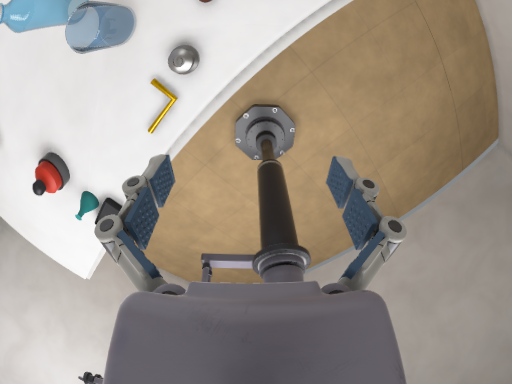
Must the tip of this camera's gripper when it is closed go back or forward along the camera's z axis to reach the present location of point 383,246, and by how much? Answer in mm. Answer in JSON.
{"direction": "back", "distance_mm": 61}

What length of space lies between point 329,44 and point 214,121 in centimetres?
80.7

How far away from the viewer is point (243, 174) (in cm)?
147.3

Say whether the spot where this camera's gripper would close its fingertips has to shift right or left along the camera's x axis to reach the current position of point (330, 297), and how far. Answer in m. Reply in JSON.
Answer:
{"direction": "right", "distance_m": 0.023}

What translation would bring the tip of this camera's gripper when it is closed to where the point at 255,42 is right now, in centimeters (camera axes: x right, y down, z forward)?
(0.2, -20.5, 12.4)

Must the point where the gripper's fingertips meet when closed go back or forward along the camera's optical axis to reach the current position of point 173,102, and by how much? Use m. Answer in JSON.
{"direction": "forward", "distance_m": 0.170}

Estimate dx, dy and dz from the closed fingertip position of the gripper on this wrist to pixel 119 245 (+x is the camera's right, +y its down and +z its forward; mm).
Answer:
(-53, 38, -65)

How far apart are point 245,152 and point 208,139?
9.79 inches

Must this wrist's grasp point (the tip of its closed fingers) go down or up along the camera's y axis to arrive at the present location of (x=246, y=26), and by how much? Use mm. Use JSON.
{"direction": "up", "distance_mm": 225}

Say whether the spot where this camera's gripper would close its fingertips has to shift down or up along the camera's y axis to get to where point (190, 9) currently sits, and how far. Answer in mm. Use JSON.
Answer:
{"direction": "up", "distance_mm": 251}

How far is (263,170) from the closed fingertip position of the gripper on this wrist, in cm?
72.7

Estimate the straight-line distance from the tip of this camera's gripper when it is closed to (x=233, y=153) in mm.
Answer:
1255

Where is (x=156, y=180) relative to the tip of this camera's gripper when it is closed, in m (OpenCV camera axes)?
(-0.053, 0.010, -0.028)

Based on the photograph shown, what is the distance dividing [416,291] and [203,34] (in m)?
2.188

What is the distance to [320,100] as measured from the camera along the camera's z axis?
3.734 ft

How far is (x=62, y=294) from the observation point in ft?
4.048

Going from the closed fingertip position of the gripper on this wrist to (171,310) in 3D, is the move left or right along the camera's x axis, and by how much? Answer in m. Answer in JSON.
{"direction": "left", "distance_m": 0.017}

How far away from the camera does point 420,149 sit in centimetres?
133.2

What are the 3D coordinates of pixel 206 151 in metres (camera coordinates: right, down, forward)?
(-0.322, -0.263, 1.347)

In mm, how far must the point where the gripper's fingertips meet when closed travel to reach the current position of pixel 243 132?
1135
